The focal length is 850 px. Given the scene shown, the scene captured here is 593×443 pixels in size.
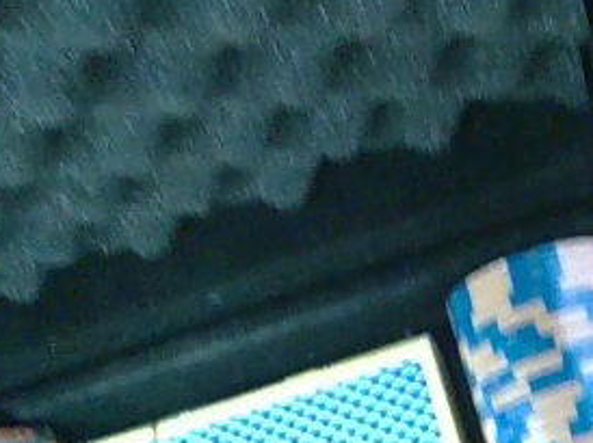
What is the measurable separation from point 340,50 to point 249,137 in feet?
0.09

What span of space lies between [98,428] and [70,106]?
0.09m

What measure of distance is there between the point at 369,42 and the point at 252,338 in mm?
74

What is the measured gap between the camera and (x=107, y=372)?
0.20 metres

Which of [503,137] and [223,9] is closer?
[223,9]

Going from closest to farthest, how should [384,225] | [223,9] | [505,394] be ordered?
[223,9] < [505,394] < [384,225]

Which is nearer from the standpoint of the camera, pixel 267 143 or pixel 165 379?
pixel 267 143

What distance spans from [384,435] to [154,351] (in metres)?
0.06

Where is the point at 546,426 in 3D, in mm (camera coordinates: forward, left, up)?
(154, -47, -39)

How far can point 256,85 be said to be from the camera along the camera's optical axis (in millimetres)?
146

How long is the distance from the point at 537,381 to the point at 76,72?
0.10m

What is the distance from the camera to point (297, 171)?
0.594 ft

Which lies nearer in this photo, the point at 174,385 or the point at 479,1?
the point at 479,1

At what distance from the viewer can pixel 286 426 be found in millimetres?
186

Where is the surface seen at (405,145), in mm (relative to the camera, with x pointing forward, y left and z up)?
(181, -24, 16)

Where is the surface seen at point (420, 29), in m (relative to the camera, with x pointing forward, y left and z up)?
(0.144, -0.021, 0.032)

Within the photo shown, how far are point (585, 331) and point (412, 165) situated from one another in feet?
0.17

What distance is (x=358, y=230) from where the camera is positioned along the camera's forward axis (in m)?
0.18

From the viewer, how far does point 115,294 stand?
0.649 ft

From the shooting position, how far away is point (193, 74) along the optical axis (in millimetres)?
140

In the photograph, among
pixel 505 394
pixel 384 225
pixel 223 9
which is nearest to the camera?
pixel 223 9

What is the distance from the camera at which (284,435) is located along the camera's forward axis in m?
0.18

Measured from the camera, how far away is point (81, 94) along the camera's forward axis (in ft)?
0.46
